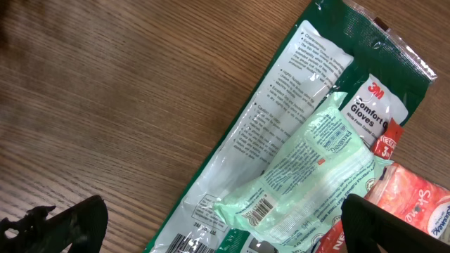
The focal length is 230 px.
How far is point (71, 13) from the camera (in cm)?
16.7
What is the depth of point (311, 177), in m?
0.164
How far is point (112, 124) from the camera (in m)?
0.178
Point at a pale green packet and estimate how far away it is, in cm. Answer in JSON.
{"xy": [283, 206], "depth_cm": 16.3}
